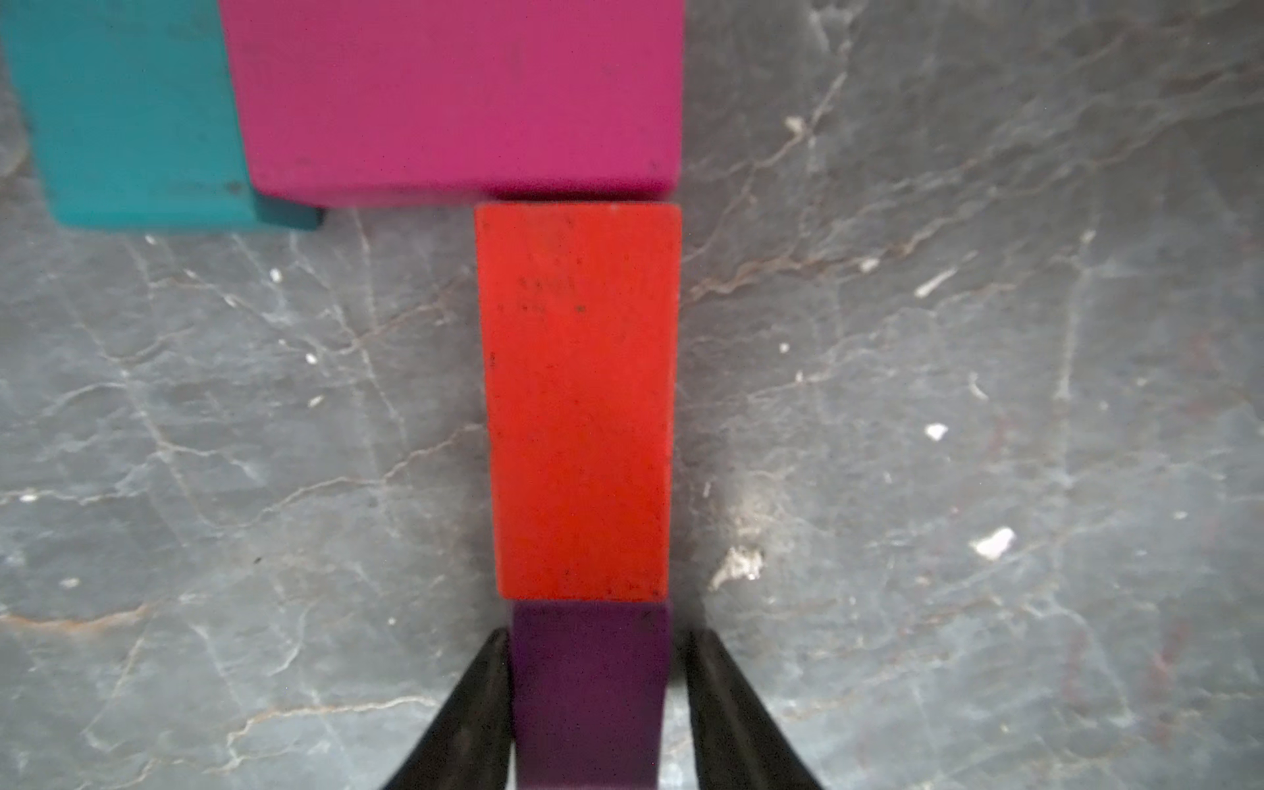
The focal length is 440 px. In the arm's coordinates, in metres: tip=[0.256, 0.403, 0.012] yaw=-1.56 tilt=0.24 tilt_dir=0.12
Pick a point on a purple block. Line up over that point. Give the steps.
Purple block: at (588, 691)
Spot straight below the gripper: (616, 648)
Offset right in the image ≈ -0.005 m
Offset up in the image ≈ 0.003 m
Image right, in the arm's axes = (cos(yaw), sin(yaw)) = (cos(-1.56), sin(-1.56)) = (0.011, -1.000)
Image up, in the arm's axes = (-sin(yaw), cos(yaw)) = (1.000, 0.011)
Move = offset right · image right + offset up · image up = -0.005 · (0.011, -1.000) + 0.003 · (1.000, 0.011) = (0.003, 0.005) m
New position = tip + move = (0.256, 0.403) + (0.003, 0.005) = (0.259, 0.408) m
Length of the move = √(0.003² + 0.005²) = 0.006 m
Lined up before moving (within 0.02 m)? 0.006 < 0.02, so yes
